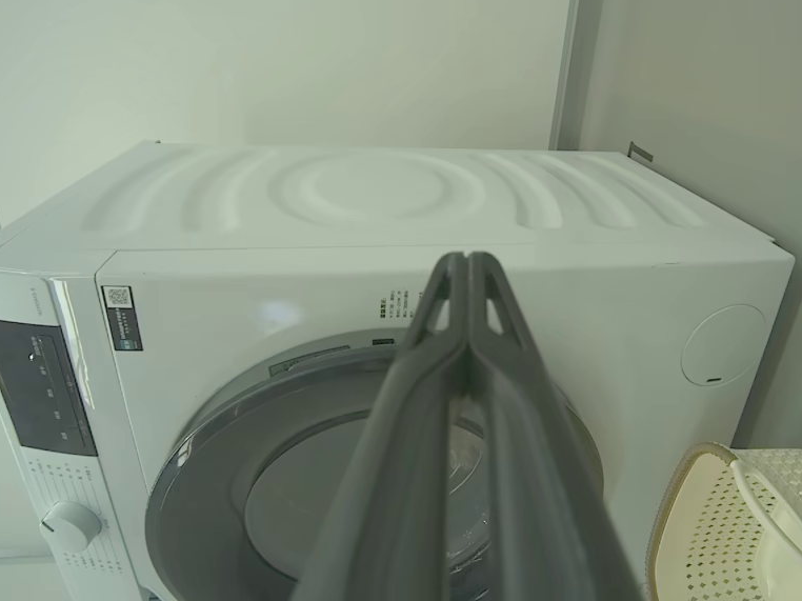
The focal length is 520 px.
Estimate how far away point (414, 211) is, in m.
0.612
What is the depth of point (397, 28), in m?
0.982
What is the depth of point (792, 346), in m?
0.584
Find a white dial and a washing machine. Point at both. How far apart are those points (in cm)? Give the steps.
White dial: at (73, 525), depth ≈ 55.5 cm
Washing machine: at (189, 302), depth ≈ 45.9 cm
Difference across the image ≈ 31.5 cm
Depth difference = 55.5 - 45.9 = 9.6 cm
Distance = sqrt(difference across the image^2 + depth difference^2) = sqrt(31.5^2 + 9.6^2) = 32.9 cm
